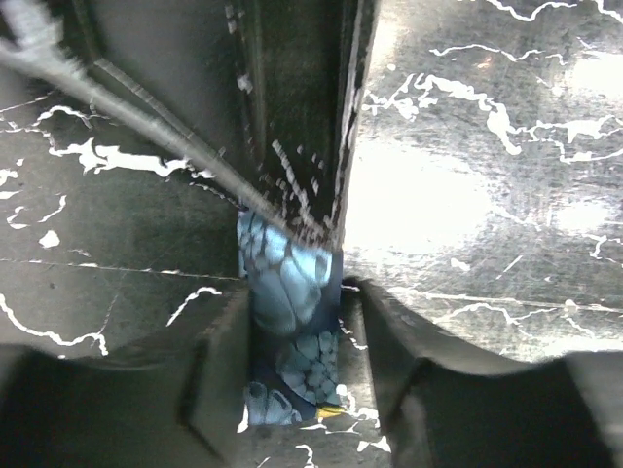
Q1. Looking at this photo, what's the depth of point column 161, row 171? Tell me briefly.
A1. The camera is 149 millimeters from point column 161, row 171.

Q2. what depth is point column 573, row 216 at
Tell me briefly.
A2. I'd say 166 millimeters.

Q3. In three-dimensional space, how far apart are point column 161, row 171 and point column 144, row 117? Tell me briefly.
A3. 70 millimeters or so.

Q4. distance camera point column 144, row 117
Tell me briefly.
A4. 83 millimeters or so.

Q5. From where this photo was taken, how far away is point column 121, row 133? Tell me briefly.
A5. Its depth is about 146 millimeters.

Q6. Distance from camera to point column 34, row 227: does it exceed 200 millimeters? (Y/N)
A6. N

